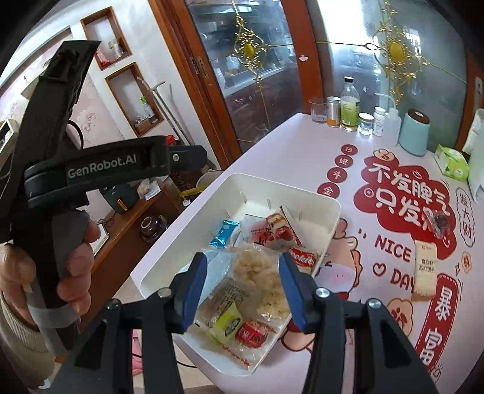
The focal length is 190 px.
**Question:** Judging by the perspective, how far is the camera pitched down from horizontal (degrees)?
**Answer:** 44

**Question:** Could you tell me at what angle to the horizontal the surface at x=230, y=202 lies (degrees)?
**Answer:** 82

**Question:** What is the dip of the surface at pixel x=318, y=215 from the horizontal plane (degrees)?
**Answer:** 84

